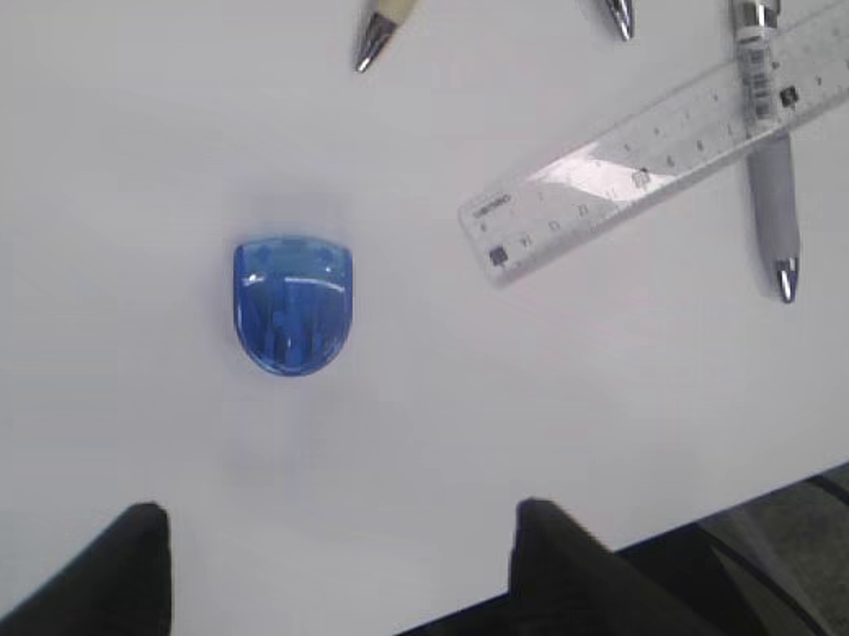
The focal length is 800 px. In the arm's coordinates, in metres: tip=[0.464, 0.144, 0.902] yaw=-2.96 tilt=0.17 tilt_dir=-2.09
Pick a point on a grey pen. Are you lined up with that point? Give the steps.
Grey pen: at (756, 25)
Spot straight below the gripper: (292, 355)
Gap right in the picture ≈ 0.143 m
Gap up in the picture ≈ 0.098 m
Picture right, in the arm's axes = (cos(yaw), sin(yaw)) = (cos(-2.96), sin(-2.96)) = (-0.984, -0.181)
Picture up, in the arm's axes = (-sin(yaw), cos(yaw)) = (0.181, -0.984)
Move = gap right · picture right + gap up · picture up = 0.143 · (-0.984, -0.181) + 0.098 · (0.181, -0.984) = (-0.123, -0.122) m
Target = tip + move = (0.464, 0.144) + (-0.123, -0.122) = (0.341, 0.022) m
Distance to move = √((-0.123)² + (-0.122)²) = 0.173 m
Lined up (within 0.02 m)? 0.173 ≥ 0.02, so no
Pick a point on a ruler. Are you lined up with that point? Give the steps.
Ruler: at (534, 216)
Spot straight below the gripper: (292, 355)
Gap right in the picture ≈ 0.079 m
Gap up in the picture ≈ 0.039 m
Picture right, in the arm's axes = (cos(yaw), sin(yaw)) = (cos(-2.96), sin(-2.96)) = (-0.984, -0.181)
Picture up, in the arm's axes = (-sin(yaw), cos(yaw)) = (0.181, -0.984)
Move = gap right · picture right + gap up · picture up = 0.079 · (-0.984, -0.181) + 0.039 · (0.181, -0.984) = (-0.071, -0.053) m
Target = tip + move = (0.464, 0.144) + (-0.071, -0.053) = (0.393, 0.091) m
Distance to move = √((-0.071)² + (-0.053)²) = 0.089 m
Lined up (within 0.02 m)? 0.089 ≥ 0.02, so no
